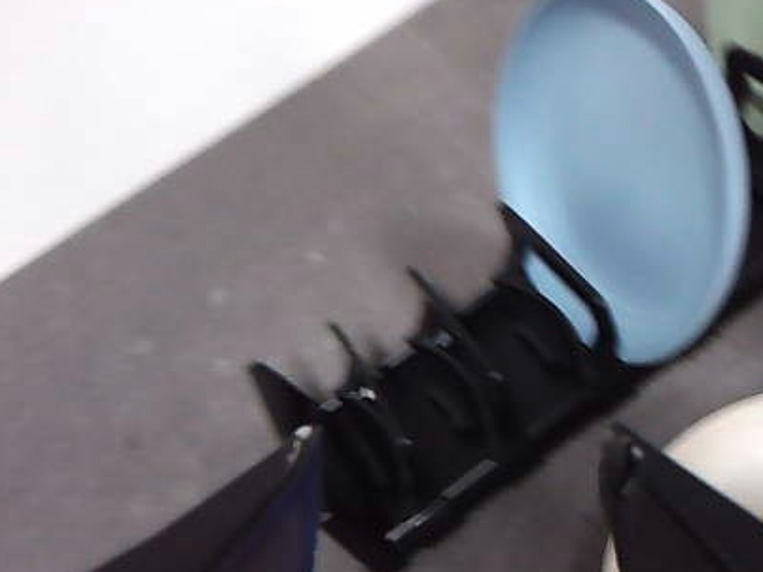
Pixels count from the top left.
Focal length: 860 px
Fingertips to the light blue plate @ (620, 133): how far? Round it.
about 36cm
